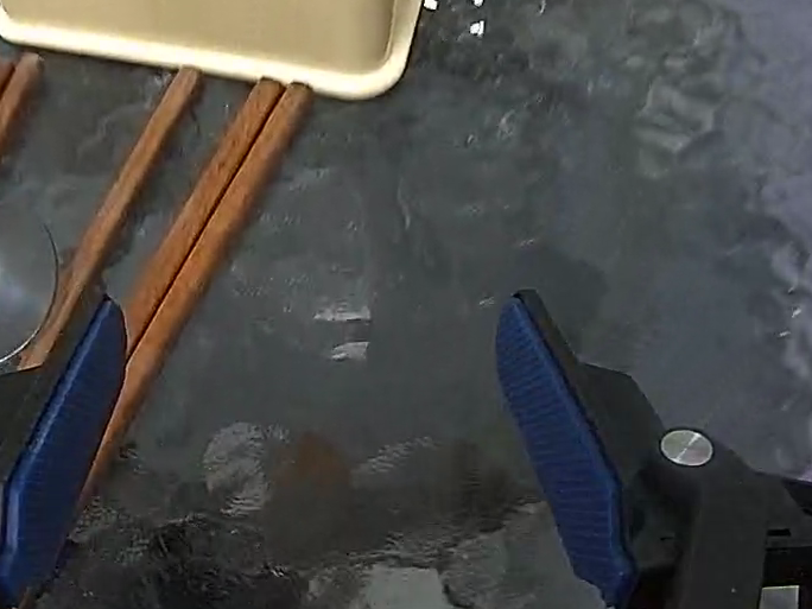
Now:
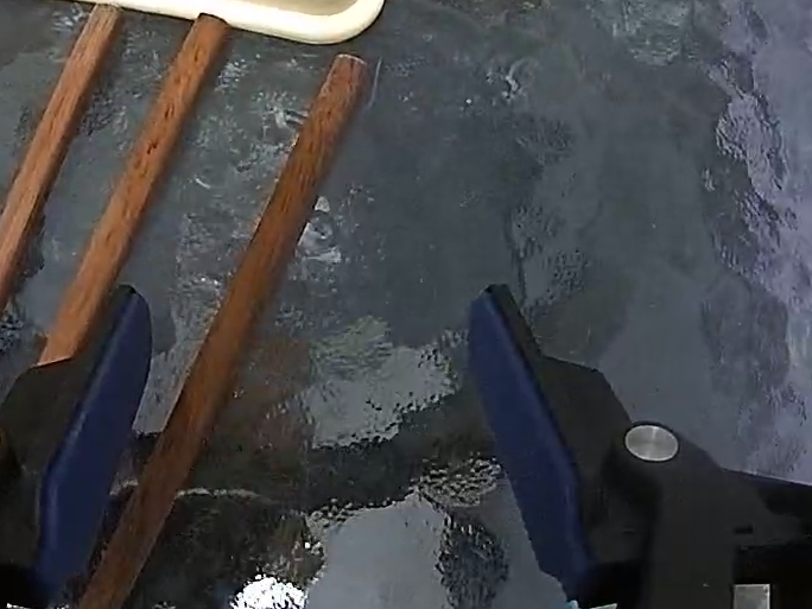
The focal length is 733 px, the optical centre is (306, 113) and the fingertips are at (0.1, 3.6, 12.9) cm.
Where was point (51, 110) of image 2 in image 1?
[133, 158]
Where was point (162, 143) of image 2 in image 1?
[222, 184]
